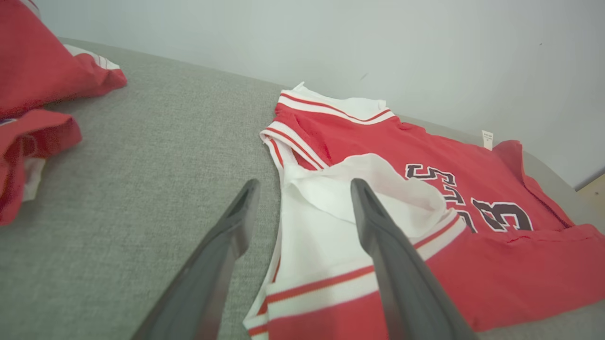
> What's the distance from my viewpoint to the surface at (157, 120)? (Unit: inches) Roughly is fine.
7
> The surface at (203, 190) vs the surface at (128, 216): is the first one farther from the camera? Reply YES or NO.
YES
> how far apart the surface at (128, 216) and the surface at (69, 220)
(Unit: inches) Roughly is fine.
1
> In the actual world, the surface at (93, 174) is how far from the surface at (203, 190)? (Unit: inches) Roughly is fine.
3
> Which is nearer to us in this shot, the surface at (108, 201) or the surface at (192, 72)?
surface at (108, 201)
